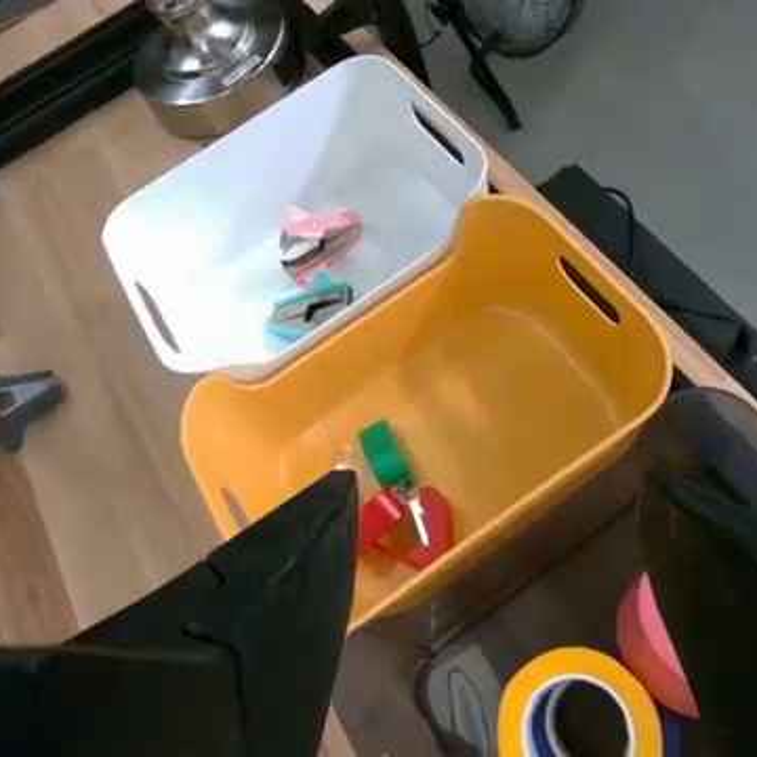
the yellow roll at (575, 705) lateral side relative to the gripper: right
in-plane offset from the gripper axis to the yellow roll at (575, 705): right by 4 centimeters, then down by 17 centimeters
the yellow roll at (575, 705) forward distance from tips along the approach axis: 11 centimeters
